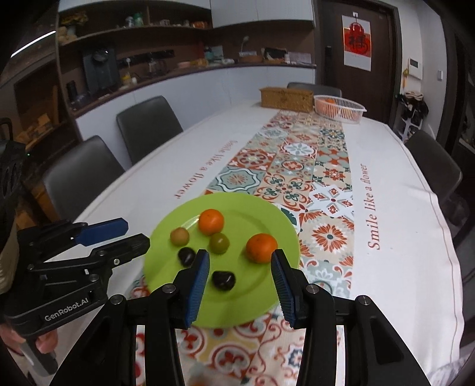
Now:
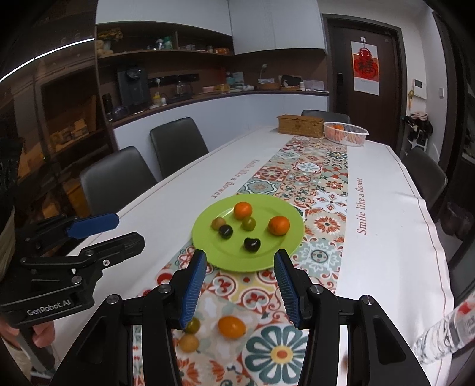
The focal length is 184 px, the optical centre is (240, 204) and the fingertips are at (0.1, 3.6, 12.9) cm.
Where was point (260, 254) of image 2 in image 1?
[236, 295]
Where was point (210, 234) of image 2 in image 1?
[169, 252]
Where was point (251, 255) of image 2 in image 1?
[223, 296]
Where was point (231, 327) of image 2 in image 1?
out of view
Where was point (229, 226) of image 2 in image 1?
[190, 249]
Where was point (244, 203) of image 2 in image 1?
[212, 211]
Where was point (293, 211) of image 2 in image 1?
[282, 218]
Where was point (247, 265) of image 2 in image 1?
[218, 313]
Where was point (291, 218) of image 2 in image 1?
[280, 232]
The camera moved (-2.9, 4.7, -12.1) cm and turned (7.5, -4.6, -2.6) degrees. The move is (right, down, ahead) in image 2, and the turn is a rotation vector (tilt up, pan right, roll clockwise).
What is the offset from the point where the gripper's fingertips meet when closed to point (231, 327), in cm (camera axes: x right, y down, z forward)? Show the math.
In image 1: out of view, so can't triangulate
Estimated depth: about 18.9 cm
Right of the camera: about -1.1 cm
Down from the camera: about 15.1 cm
From the fingertips = (right, down, depth) - fingertips = (-1.1, 15.1, 18.9) - (0.1, 3.6, 12.9) = (-1.2, 11.5, 6.0) cm
If I closed now, would that point be between the fingertips? no
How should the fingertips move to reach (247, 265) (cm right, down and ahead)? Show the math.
In image 1: (218, 313)
Lens distortion: too large to triangulate
Estimated depth: about 27.8 cm
Right of the camera: about 1.1 cm
Down from the camera: about 9.6 cm
From the fingertips = (right, down, depth) - fingertips = (1.1, 9.6, 27.8) - (0.1, 3.6, 12.9) = (1.0, 6.0, 14.9) cm
If I closed now, would that point be between the fingertips? no
